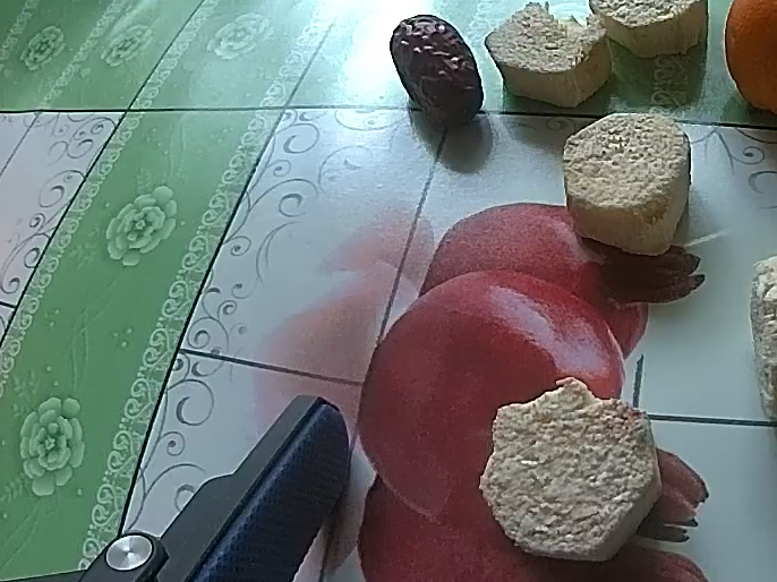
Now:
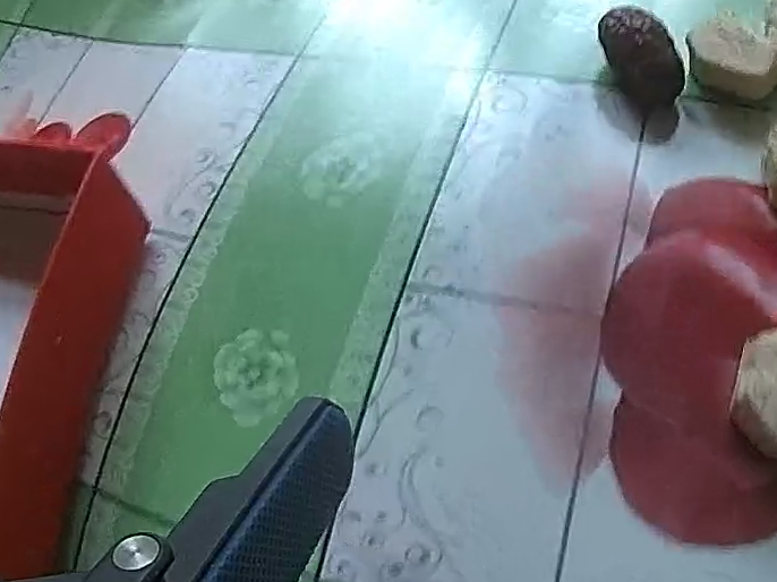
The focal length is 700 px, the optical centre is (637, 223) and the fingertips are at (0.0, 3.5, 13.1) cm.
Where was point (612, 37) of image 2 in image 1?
[398, 52]
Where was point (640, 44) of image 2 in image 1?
[420, 55]
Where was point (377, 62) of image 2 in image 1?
[191, 110]
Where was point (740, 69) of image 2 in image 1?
[538, 69]
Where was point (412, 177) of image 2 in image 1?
[200, 231]
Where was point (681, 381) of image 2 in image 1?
[445, 459]
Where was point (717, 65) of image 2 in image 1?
[514, 68]
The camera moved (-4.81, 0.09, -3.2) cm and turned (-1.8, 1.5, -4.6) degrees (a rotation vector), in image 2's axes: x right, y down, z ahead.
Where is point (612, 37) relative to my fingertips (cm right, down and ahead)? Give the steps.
Same point in image 1: (398, 52)
Lens distortion: noticeable, but triangulation still works here
Without the rotation = (398, 52) rotated by (1.8, -1.5, 4.6) degrees = (391, 7)
Disparity in x = 391 - 612 = -221 px
Pixels from centre = 391 - 637 = -246 px
Depth = (focal length * move right - pixels from centre * move ahead) / disparity = (700 * (-4.81) - (-246) * (-3.2)) / (-221) = (-3367 - 787.2) / (-221) = -4154.2 / (-221) = 18.8 cm
Right of the camera = (x - centre x) * depth / focal length = (612 - 637) * 18.8 / 700 = -0.7 cm
Down from the camera = (y - centre y) * depth / focal length = (37 - 223) * 18.8 / 700 = -5.0 cm
From the fingertips = (right, down, depth) - fingertips = (-0.7, -5.0, 18.8) - (0.0, 3.5, 13.1) = (-0.7, -8.5, 5.7) cm
Would closing now pinch that exact spot? no
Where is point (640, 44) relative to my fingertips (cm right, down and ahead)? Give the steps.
Same point in image 1: (420, 55)
Lens distortion: small
Without the rotation = (420, 55) rotated by (1.8, -1.5, 4.6) degrees = (413, 12)
Disparity in x = 413 - 640 = -227 px
Pixels from centre = 413 - 637 = -224 px
Depth = (focal length * move right - pixels from centre * move ahead) / disparity = (700 * (-4.81) - (-224) * (-3.2)) / (-227) = (-3367 - 716.8) / (-227) = -4083.8 / (-227) = 18.0 cm
Right of the camera = (x - centre x) * depth / focal length = (640 - 637) * 18.0 / 700 = 0.1 cm
Down from the camera = (y - centre y) * depth / focal length = (44 - 223) * 18.0 / 700 = -4.6 cm
From the fingertips = (right, down, depth) - fingertips = (0.1, -4.6, 18.0) - (0.0, 3.5, 13.1) = (0.1, -8.1, 4.9) cm
Would closing now pinch that exact spot? no
